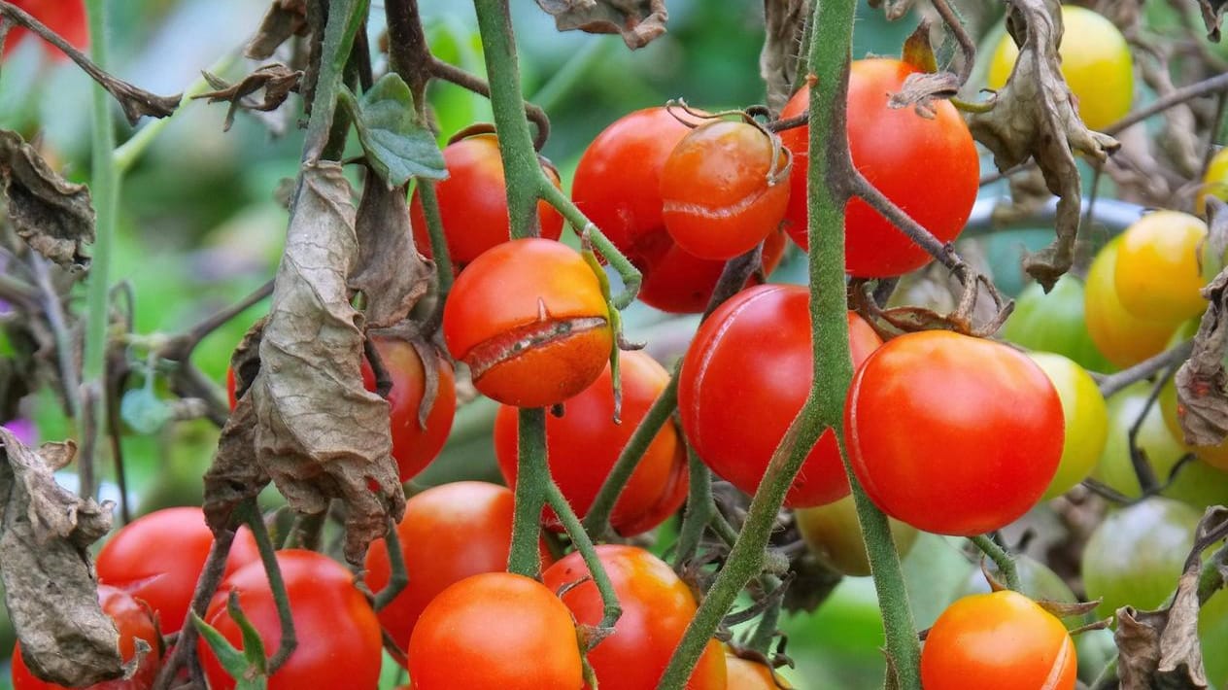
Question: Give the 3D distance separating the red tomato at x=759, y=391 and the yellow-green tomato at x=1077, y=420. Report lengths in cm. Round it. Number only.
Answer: 16

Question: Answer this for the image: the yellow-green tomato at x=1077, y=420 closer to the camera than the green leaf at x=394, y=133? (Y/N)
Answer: N

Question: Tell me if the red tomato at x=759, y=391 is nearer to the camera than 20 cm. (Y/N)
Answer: N

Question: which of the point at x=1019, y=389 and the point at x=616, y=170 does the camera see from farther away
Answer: point at x=616, y=170

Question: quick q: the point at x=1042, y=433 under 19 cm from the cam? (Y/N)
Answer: N

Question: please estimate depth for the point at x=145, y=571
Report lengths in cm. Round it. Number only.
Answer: 47

